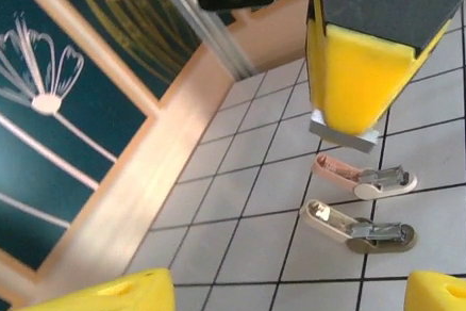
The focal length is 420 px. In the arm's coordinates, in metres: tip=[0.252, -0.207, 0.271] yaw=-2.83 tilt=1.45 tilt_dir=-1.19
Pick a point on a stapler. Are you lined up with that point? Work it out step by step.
Stapler: at (364, 181)
Going straight down, the gripper lands: below the image
Gap right in the image ≈ -0.045 m
Gap up in the image ≈ 0.298 m
Image right, in the arm's axes = (cos(yaw), sin(yaw)) = (cos(-2.83), sin(-2.83)) = (-0.952, -0.307)
Image up, in the arm's axes = (-sin(yaw), cos(yaw)) = (0.307, -0.952)
Move = gap right × image right + gap up × image up = -0.045 × (-0.952, -0.307) + 0.298 × (0.307, -0.952) = (0.134, -0.270) m
Goal = tip + move = (0.252, -0.207) + (0.134, -0.270) = (0.386, -0.477) m
Length of the move = √(0.134² + (-0.270)²) = 0.301 m
Lined up (within 0.02 m)? 0.301 ≥ 0.02, so no
